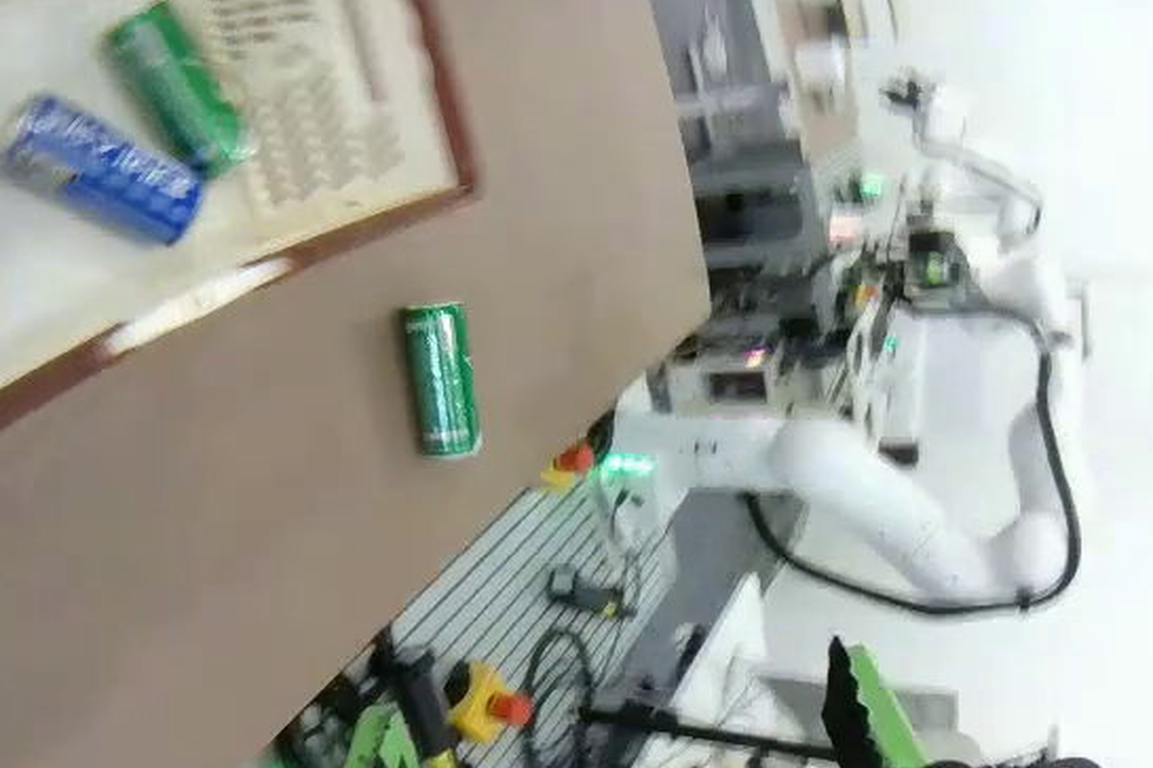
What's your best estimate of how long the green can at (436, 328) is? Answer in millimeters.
close to 130 mm

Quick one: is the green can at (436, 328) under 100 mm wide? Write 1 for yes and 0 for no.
1

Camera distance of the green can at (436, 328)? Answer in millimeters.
610 mm.

